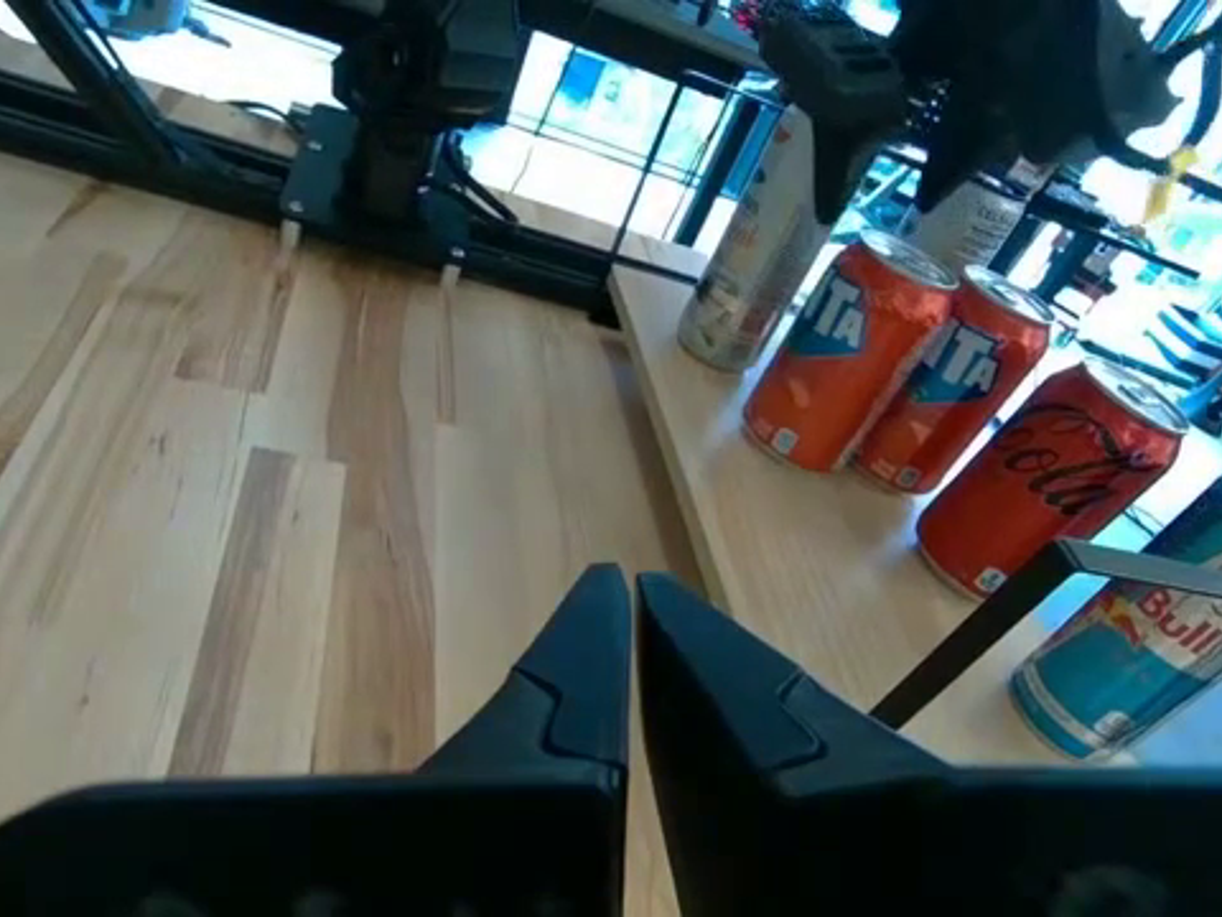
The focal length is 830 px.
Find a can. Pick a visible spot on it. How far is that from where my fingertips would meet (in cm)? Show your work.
Where the fingertips would meet: at (650, 602), depth ≈ 10.9 cm
Can: at (874, 314), depth ≈ 40.3 cm
Forward = object depth − fingertip depth = 40.3 − 10.9 = 29.4 cm
Right of the fingertips ≈ 13.8 cm
Down from the fingertips ≈ -9.0 cm
Distance = √(forward² + right² + down²) = √(29.4² + 13.8² + (-9.0)²) = 33.7 cm
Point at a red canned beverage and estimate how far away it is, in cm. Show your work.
Position in the image: (989, 347)
Edge pixels: (899, 490), (1018, 288)
Size in pixels = √((1018 − 899)² + (490 − 288)²) = 234 px
Physical size ≈ 12.3 cm
Distance from the camera = focal length × physical size ÷ size in pixels = 830 × 12.3 ÷ 234 = 43.6 cm
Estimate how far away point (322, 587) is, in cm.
34.1
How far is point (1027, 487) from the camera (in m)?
0.383
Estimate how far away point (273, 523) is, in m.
0.356
